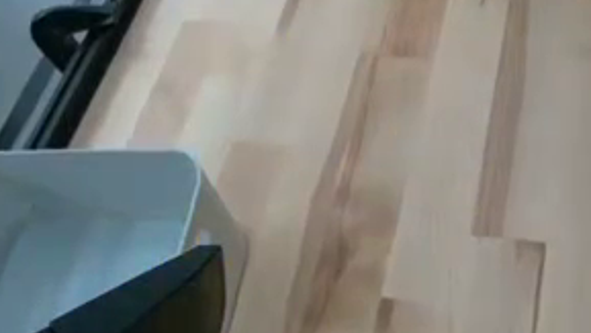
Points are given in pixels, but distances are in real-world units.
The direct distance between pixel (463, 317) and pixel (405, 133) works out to 0.128m.
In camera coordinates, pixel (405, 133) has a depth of 0.425m.
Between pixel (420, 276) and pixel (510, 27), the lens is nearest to pixel (420, 276).
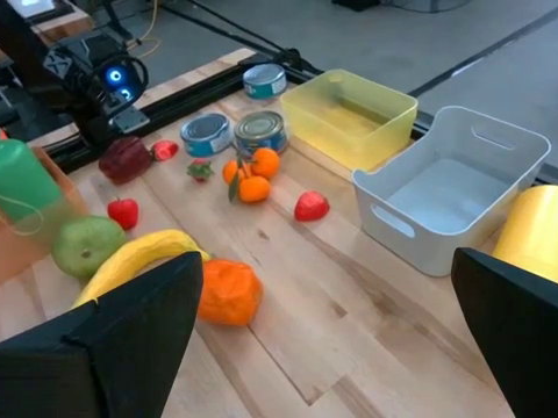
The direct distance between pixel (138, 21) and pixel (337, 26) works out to 2.091m.
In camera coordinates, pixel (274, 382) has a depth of 0.351m.
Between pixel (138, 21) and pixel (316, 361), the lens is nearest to pixel (316, 361).
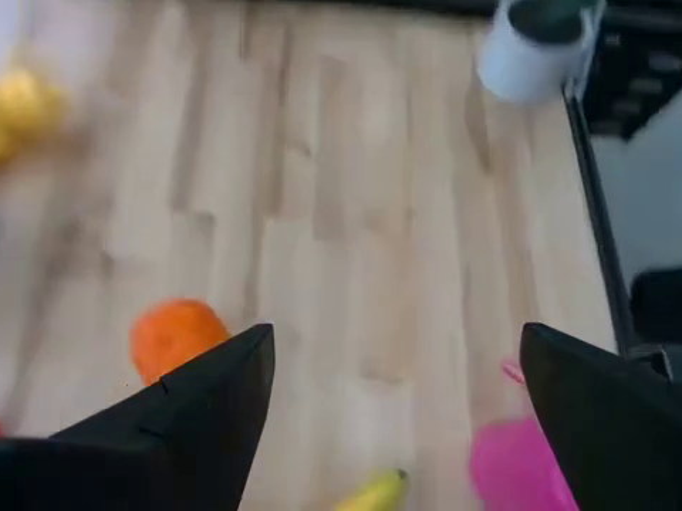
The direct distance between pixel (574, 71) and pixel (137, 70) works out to 0.460m.
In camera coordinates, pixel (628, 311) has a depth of 0.409m.
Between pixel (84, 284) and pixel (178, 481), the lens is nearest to pixel (178, 481).
